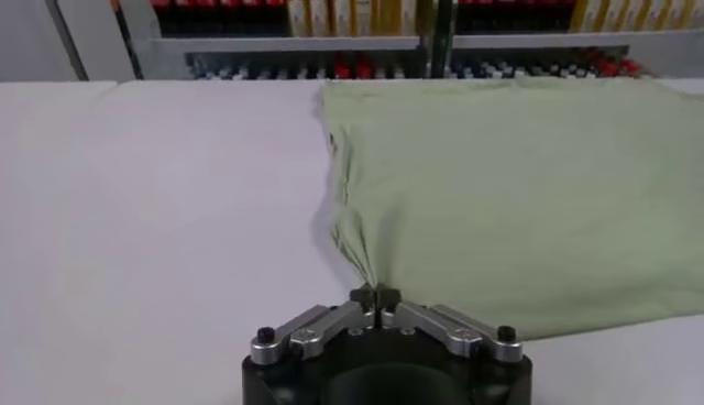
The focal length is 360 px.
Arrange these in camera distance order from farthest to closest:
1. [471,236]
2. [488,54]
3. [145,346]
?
[488,54]
[471,236]
[145,346]

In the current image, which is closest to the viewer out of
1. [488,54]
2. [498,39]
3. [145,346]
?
[145,346]

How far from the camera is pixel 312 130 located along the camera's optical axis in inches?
17.95

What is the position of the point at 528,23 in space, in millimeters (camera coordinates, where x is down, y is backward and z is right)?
(-627, -1224, 600)

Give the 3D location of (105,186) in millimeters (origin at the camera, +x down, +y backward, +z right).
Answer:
(-22, -364, -250)

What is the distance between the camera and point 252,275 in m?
0.284

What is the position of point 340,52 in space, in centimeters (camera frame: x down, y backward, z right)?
(-59.8, -139.0, -4.6)

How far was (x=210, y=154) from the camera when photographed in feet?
1.341

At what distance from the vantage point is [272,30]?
118.2cm

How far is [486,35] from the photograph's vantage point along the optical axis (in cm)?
119.0

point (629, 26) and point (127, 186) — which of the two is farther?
point (629, 26)

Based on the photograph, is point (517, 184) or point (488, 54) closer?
point (517, 184)

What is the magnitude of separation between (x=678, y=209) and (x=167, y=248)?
467mm

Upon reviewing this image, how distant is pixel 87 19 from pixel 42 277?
1.937 metres

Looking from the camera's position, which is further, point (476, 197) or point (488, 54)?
point (488, 54)

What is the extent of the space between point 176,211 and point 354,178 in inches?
6.82

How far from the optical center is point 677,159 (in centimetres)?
40.6

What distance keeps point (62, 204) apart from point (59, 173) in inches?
2.29

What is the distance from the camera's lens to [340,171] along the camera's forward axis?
381 millimetres

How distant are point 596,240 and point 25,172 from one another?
56.5 centimetres

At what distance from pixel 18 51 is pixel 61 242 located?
212.1 centimetres

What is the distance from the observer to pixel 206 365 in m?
0.231

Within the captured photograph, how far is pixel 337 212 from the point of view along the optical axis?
13.11 inches
